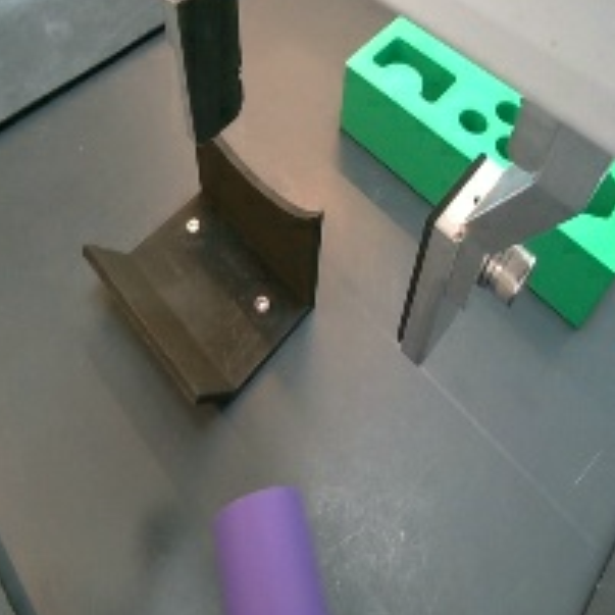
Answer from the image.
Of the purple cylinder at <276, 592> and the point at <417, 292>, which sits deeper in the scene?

the purple cylinder at <276, 592>

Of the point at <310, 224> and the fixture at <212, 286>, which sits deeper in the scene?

the fixture at <212, 286>

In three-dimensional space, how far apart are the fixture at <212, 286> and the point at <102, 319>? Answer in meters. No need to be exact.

0.08 meters

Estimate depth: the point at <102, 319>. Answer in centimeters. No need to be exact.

33 centimeters

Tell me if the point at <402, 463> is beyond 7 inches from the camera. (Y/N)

Y

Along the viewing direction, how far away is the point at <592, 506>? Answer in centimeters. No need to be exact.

29 centimeters

